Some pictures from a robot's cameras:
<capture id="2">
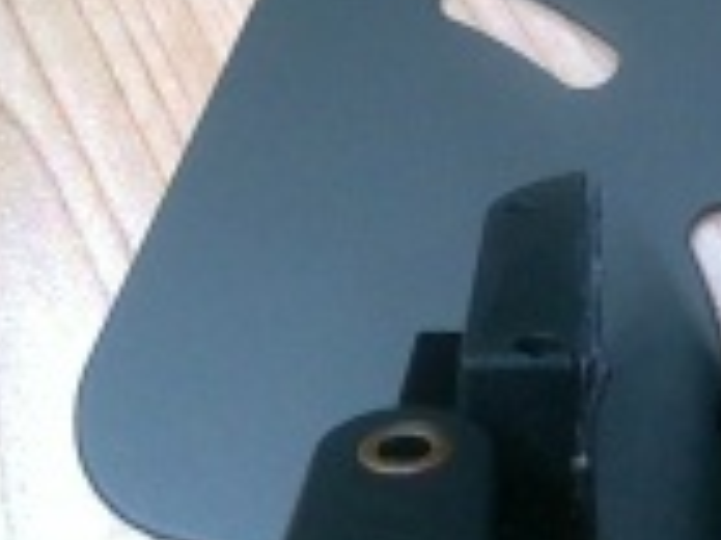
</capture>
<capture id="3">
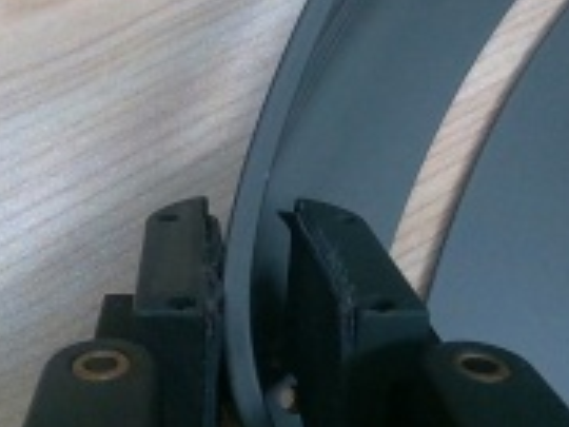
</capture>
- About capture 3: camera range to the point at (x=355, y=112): 120 mm.
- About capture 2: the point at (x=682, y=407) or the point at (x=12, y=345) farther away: The point at (x=12, y=345).
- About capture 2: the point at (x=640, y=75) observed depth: 126 mm.
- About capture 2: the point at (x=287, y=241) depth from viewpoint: 128 mm.
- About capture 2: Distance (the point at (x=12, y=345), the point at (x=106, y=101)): 32 mm.
